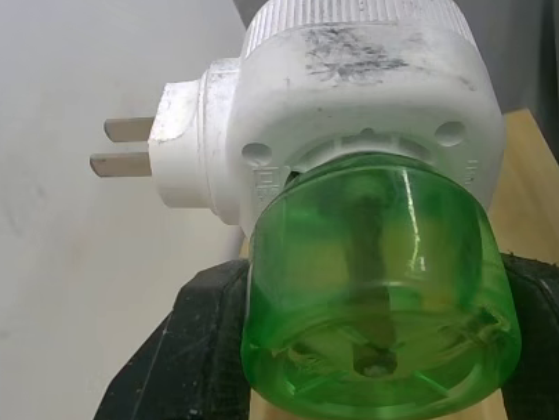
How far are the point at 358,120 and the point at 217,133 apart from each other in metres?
0.027

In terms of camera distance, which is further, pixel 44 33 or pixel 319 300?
pixel 44 33

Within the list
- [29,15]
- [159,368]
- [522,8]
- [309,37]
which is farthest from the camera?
[522,8]

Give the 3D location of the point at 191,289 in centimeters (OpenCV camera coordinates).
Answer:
(-1.3, 1.2, 8.3)

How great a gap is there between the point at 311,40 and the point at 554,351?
0.200 ft

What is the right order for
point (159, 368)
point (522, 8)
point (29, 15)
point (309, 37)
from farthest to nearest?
point (522, 8) → point (29, 15) → point (309, 37) → point (159, 368)

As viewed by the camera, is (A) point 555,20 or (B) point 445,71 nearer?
(B) point 445,71

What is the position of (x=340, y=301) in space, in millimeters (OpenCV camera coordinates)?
(8, 12, 69)

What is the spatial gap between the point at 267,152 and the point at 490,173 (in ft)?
0.131

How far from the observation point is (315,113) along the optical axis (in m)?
0.087

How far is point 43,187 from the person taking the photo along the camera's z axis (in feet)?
0.993

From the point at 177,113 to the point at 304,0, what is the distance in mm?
32

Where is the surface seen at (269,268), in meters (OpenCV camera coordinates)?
(-0.001, 0.008, 0.079)

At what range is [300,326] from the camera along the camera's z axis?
71 mm

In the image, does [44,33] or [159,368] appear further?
[44,33]

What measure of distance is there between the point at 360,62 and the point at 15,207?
0.798 feet

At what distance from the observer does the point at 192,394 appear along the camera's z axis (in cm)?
6.3

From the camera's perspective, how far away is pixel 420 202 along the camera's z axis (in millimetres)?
77

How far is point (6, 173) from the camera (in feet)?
0.928

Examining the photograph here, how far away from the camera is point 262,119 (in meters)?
0.089

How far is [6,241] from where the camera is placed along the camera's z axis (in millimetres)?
272

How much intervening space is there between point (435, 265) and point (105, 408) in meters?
0.044

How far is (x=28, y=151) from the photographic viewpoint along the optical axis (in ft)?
0.986
